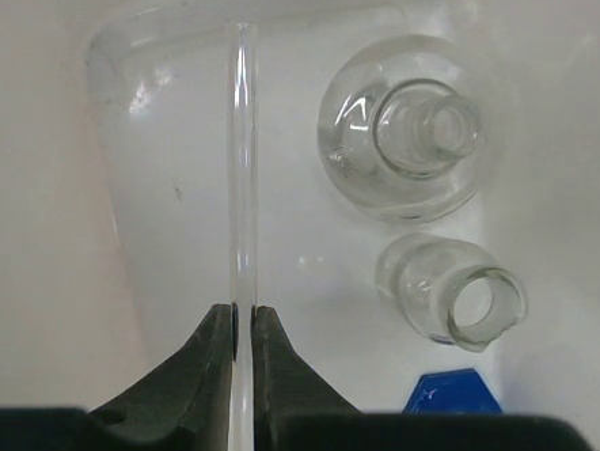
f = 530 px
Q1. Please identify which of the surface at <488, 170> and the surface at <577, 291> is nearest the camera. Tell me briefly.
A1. It looks like the surface at <577, 291> is nearer.

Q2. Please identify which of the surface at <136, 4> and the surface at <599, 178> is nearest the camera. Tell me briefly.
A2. It looks like the surface at <599, 178> is nearer.

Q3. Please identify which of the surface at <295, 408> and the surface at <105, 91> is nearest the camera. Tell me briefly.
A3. It looks like the surface at <295, 408> is nearer.

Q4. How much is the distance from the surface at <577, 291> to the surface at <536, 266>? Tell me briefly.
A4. Estimated: 2.7 centimeters.

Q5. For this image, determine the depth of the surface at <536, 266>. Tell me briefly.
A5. The camera is 24.7 centimeters from the surface at <536, 266>.

